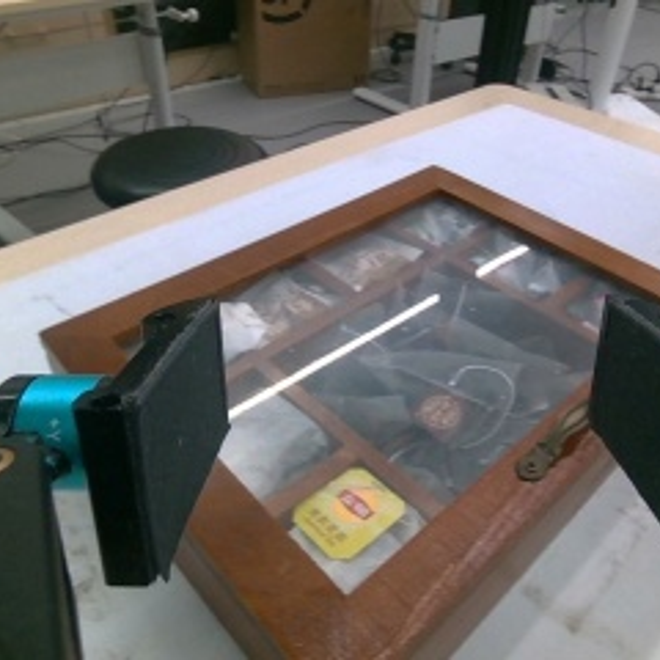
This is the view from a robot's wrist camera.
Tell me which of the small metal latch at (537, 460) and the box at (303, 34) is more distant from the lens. box
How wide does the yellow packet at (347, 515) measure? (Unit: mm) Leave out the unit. 31
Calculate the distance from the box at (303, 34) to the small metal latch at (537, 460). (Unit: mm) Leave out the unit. 2664
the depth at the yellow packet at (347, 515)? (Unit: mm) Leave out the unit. 202
